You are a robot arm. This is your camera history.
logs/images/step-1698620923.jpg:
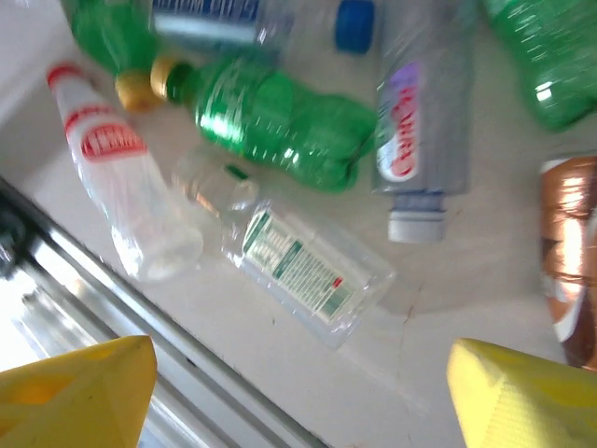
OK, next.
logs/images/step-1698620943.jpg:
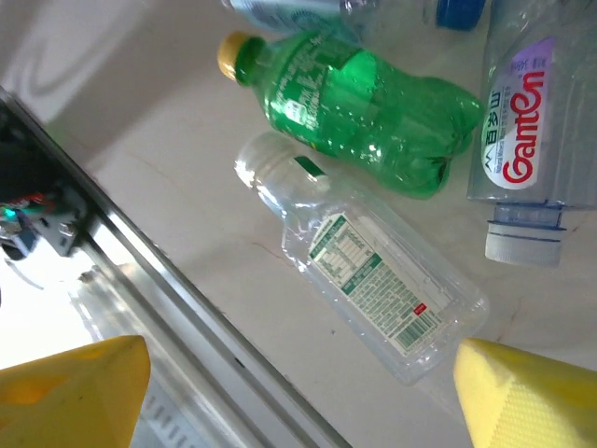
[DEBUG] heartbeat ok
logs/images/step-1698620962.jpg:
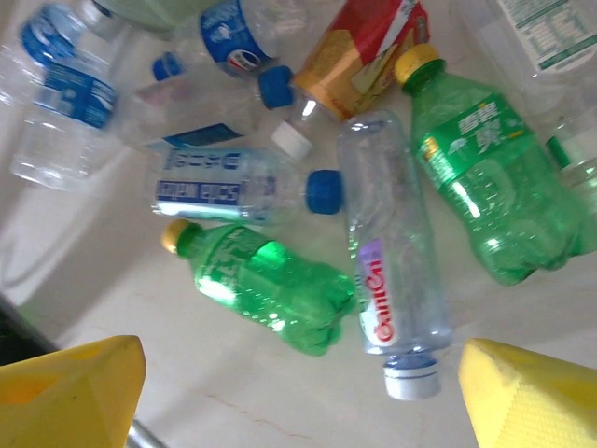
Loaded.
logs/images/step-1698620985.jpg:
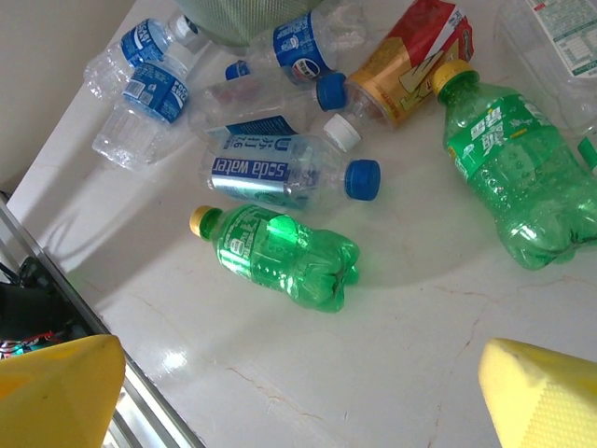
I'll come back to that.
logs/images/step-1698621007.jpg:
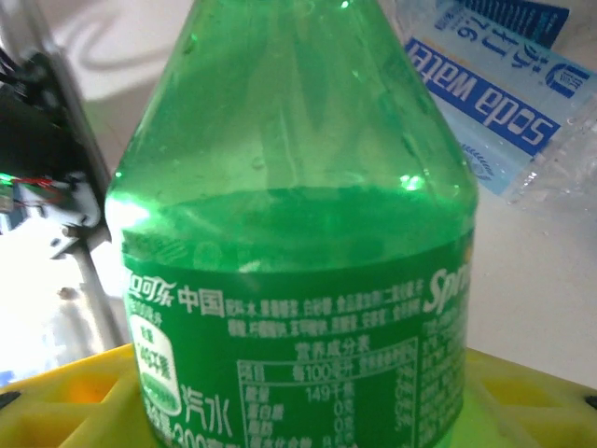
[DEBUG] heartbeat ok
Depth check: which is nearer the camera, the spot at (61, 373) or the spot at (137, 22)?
The spot at (61, 373)
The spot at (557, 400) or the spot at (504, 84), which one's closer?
The spot at (557, 400)
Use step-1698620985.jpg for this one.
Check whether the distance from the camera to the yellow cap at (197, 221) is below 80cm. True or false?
True
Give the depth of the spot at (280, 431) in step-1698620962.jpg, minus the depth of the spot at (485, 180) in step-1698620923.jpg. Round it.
5cm
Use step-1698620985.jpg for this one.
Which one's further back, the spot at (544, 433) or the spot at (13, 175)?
The spot at (13, 175)
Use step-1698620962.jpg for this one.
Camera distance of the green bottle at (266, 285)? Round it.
25cm
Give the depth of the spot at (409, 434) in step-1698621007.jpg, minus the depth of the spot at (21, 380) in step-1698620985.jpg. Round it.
-2cm
